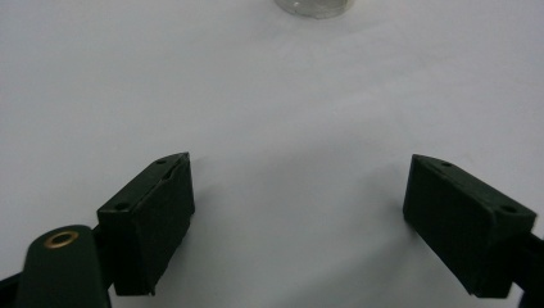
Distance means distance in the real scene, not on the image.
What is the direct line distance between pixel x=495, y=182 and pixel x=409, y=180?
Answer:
5.2 cm
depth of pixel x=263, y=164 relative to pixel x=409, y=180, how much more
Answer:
2.7 cm
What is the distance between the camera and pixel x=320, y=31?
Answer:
15.8 cm
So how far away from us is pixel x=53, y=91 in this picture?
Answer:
13.6 cm
